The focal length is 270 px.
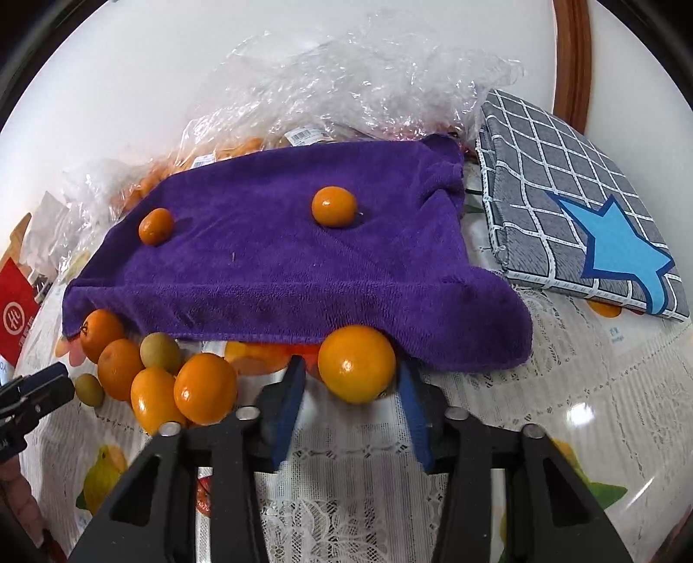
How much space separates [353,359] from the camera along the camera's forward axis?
4.16 inches

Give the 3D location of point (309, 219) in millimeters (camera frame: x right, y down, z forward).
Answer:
(-33, -60, 205)

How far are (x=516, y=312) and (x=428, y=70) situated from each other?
26.9 centimetres

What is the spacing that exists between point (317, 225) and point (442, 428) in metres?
0.167

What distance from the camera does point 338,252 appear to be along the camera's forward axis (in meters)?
0.176

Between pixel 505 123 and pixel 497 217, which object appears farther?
pixel 505 123

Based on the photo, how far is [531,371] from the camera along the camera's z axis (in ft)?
0.376

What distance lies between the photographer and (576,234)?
0.154 meters

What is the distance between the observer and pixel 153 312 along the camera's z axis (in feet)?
0.444

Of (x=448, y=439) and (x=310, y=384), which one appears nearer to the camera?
(x=448, y=439)

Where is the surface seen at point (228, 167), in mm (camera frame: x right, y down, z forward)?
(-146, -150, 267)

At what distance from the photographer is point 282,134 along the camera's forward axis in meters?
0.295

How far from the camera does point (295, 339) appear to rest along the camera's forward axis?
137 mm

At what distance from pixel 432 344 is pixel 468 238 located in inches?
4.47

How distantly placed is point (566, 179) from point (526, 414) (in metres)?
0.247

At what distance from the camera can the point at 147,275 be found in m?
0.192

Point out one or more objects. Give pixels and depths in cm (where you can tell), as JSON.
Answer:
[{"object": "purple towel", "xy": [277, 260], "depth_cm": 18.3}, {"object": "blue star", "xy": [581, 216]}, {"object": "large orange", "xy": [356, 364], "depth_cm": 10.5}]

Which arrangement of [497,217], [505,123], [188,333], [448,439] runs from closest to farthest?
[448,439] < [188,333] < [497,217] < [505,123]
